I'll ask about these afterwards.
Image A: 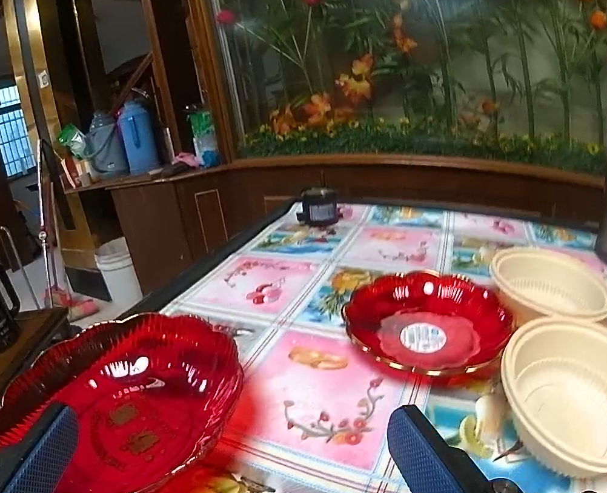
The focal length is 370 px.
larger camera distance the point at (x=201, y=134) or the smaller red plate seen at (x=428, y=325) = point at (x=201, y=134)
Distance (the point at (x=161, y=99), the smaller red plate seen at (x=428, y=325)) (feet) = 5
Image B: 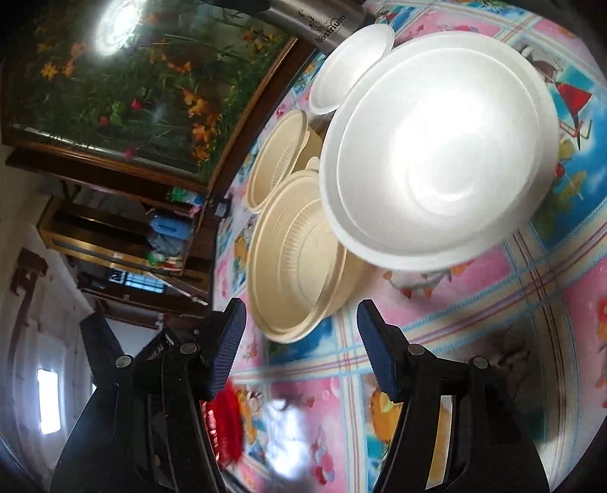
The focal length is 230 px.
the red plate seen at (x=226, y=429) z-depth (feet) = 1
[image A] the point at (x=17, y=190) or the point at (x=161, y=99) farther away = point at (x=17, y=190)
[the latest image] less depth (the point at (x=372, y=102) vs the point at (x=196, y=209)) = point at (x=372, y=102)
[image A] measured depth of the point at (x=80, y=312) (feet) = 6
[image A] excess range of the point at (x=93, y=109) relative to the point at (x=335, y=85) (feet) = 2
